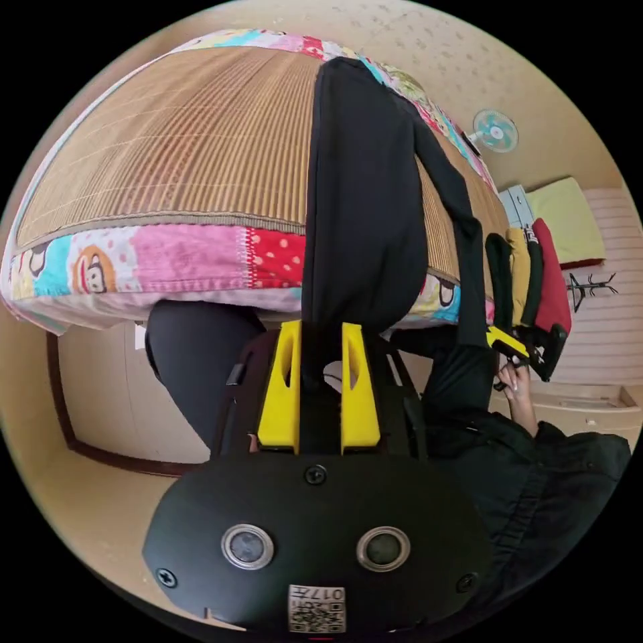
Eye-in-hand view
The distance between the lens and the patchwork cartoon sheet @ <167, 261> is 16.6 centimetres.
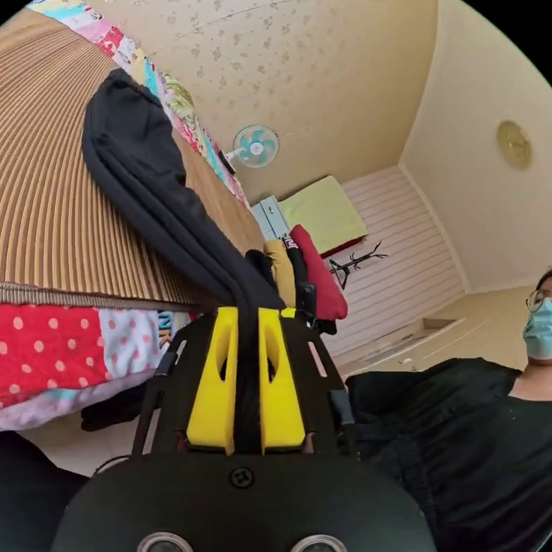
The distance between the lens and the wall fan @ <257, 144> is 166.7 centimetres.
